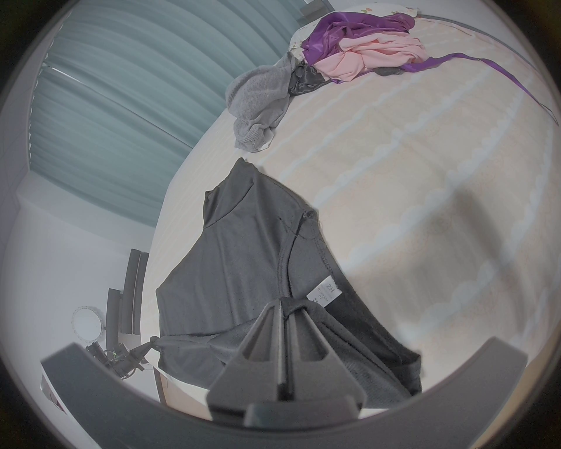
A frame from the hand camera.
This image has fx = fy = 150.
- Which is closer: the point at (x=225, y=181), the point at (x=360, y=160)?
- The point at (x=360, y=160)
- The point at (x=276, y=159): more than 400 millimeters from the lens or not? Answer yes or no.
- No
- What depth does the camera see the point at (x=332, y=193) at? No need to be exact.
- 163 millimeters
